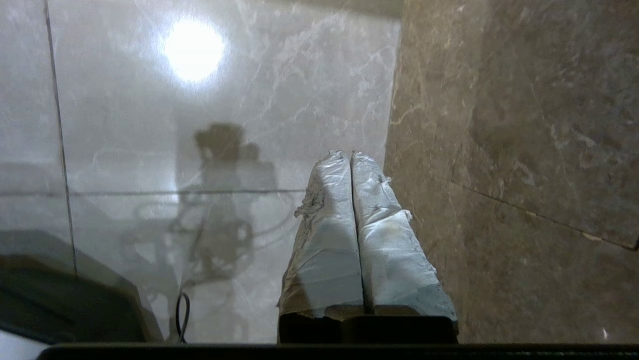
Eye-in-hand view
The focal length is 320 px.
Q: Depth check: is the spot at x=481, y=193 in front of the spot at x=365, y=53 from the camera's point of view?
A: yes
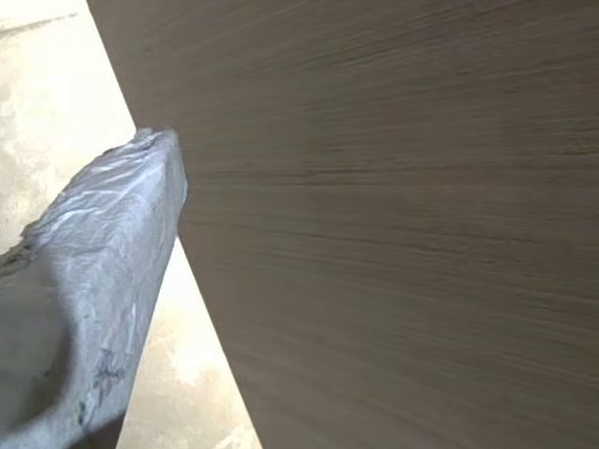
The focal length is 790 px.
Q: Depth check: is the spot at x=403, y=61 in front of the spot at x=433, y=405 from the camera's point of view?
A: yes
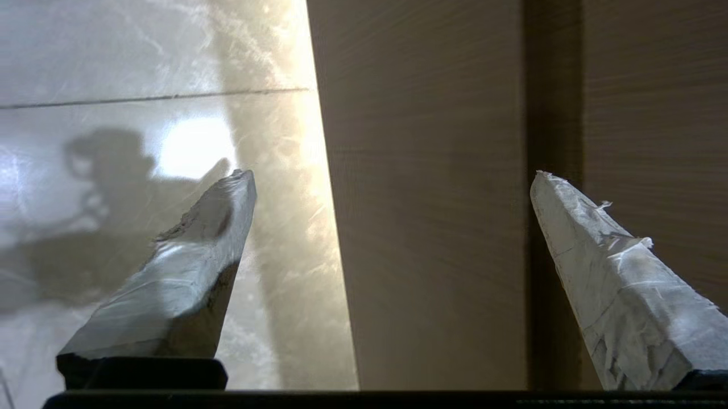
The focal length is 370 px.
Q: Depth check: is the spot at x=45, y=36 in front of the spot at x=173, y=48 from the camera's point of view?
A: yes
